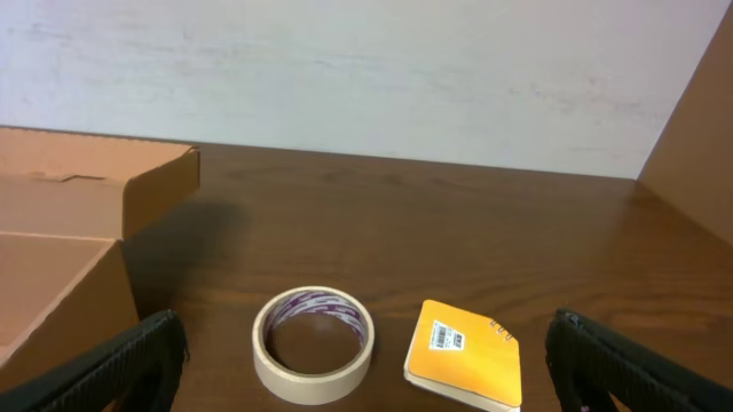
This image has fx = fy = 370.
how far do the fingers have to go forward to get to the tape roll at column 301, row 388
Roughly is fine. Answer: 0.10 m
How should I move — left/right, up/down — so the gripper aims at the tape roll? Roughly is fine. Answer: left 0.04 m, then down 0.14 m
Work out how far left or right the yellow notepad is from the claw. Roughly is fine. Answer: right 0.07 m
In the wrist camera's image, what's the vertical gap between the yellow notepad and the gripper's pointing direction? Roughly is fine. Answer: down 0.15 m
